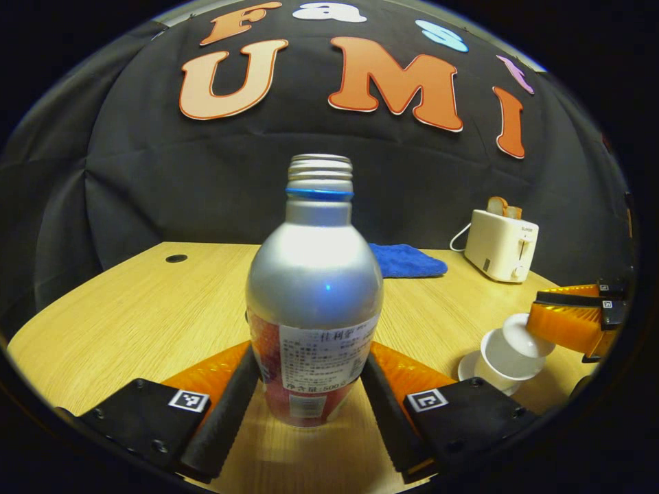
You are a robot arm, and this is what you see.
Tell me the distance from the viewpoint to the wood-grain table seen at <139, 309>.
Estimated at 21.6 cm.
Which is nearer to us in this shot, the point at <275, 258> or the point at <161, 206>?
That would be the point at <275, 258>.
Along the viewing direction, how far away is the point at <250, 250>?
The depth is 49.7 cm.
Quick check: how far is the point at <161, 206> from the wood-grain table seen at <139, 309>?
Roughly 37.2 cm.
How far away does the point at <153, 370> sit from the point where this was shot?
The point at <153, 370> sits about 12.9 cm away.
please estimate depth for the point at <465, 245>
I'd estimate 60.1 cm.
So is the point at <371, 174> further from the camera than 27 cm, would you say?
yes
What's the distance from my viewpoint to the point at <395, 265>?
I'd say 43.1 cm.
